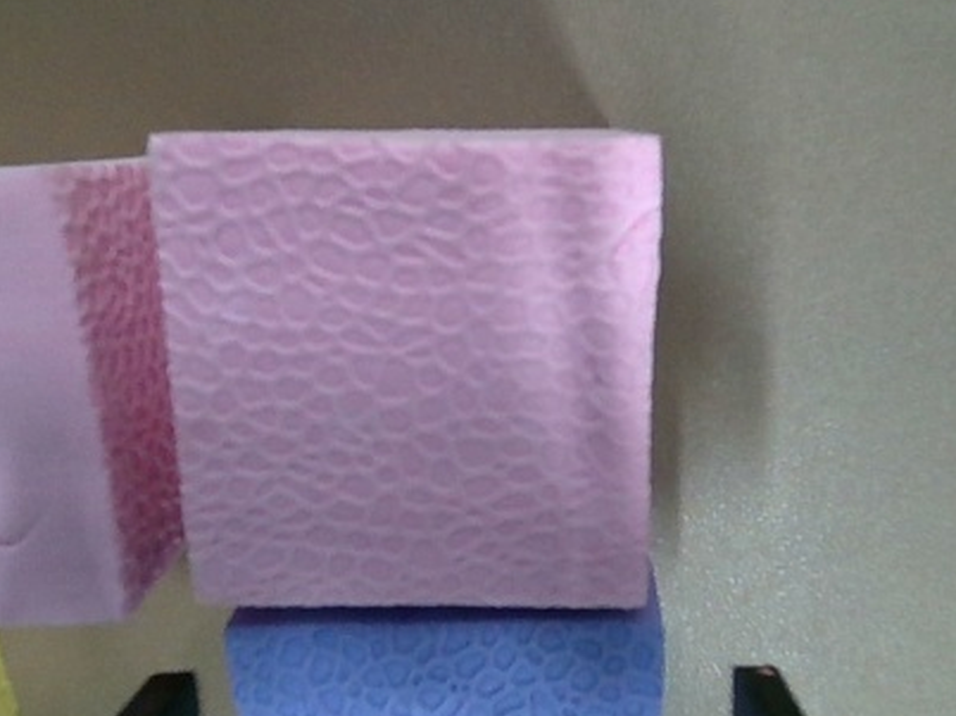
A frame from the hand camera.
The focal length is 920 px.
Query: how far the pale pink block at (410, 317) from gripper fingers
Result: 3.3 inches
